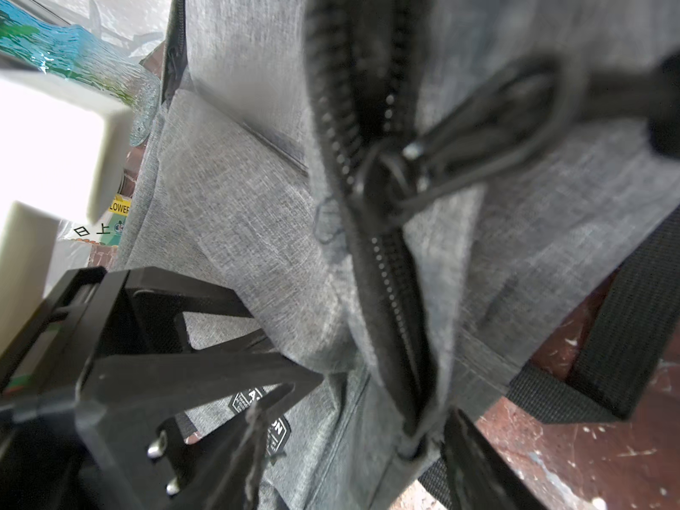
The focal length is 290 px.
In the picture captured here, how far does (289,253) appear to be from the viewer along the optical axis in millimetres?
129

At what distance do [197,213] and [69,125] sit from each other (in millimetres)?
82

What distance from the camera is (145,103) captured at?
48.1 centimetres

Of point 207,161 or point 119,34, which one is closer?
point 207,161

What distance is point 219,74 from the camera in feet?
0.591

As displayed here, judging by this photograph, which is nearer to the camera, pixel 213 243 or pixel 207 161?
pixel 213 243

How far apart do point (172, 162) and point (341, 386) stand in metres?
0.158

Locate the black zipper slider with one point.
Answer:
(386, 177)

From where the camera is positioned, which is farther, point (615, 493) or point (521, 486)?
point (615, 493)

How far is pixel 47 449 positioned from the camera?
0.087m

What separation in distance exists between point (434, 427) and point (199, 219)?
5.43 inches

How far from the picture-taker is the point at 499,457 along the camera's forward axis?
66 mm

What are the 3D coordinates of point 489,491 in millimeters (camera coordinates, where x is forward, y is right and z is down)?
(60, 32, 47)

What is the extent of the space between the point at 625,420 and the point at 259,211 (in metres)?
0.184

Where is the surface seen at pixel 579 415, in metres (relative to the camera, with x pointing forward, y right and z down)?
(0.126, 0.110, 0.069)

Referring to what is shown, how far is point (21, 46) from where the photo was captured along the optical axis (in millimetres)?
389

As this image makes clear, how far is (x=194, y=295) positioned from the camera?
136 mm

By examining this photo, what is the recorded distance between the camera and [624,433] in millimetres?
121
